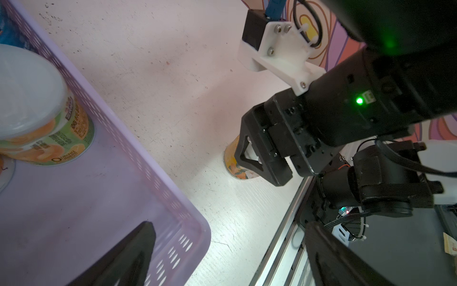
the shallow lavender perforated plastic basket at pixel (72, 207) depth along approach from the gripper tips ... 61 millimetres
the shallow lavender perforated plastic basket side relative to gripper (left/right) ... left
